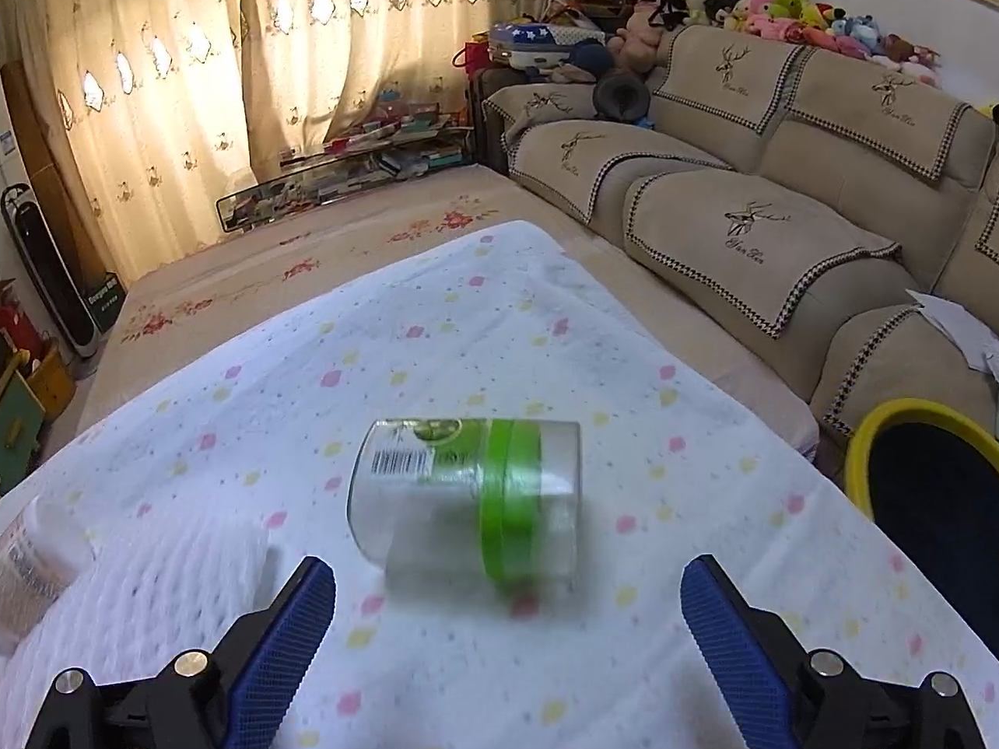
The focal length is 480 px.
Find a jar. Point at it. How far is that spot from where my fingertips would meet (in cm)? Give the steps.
Where the fingertips would meet: pixel (501, 564), depth ~ 13.1 cm
Jar: pixel (464, 507), depth ~ 13.8 cm
Forward = object depth - fingertip depth = 13.8 - 13.1 = 0.7 cm
Right of the fingertips ~ -1.1 cm
Down from the fingertips ~ -1.5 cm
Total distance = sqrt(forward**2 + right**2 + down**2) = sqrt(0.7**2 + (-1.1)**2 + (-1.5)**2) = 2.0 cm
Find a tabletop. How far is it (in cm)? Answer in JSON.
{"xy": [476, 713], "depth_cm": 13.4}
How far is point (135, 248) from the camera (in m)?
1.850
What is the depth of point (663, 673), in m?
0.138
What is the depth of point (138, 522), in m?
0.177
